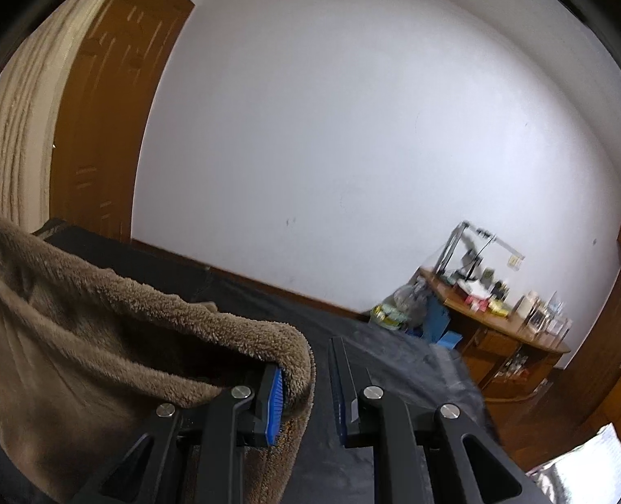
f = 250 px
depth at point (x=491, y=239) - 1.40 m
sensor-to-cluttered wooden desk located at (x=501, y=330) distance - 1.13 m
estimated depth of point (x=490, y=197) - 1.37 m
point (x=372, y=270) depth value - 1.59 m
sensor-to-point (x=171, y=318) distance - 0.09 m
